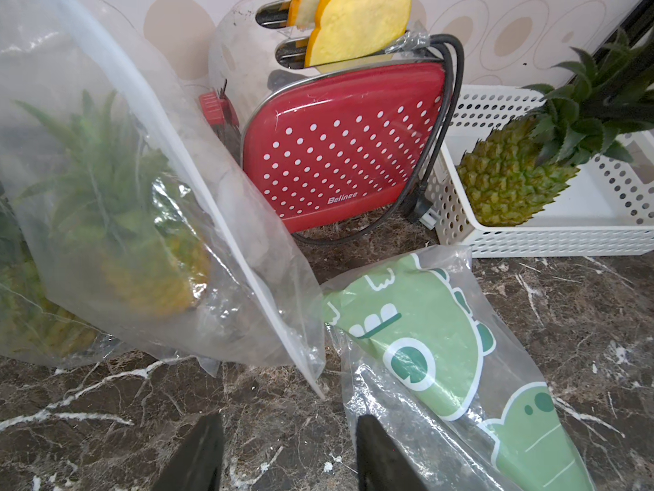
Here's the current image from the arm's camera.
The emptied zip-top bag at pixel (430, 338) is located 20.2 cm from the end effector's fingertips.
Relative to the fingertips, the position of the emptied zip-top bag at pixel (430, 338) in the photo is higher.
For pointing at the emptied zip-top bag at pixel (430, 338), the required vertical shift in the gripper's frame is down.
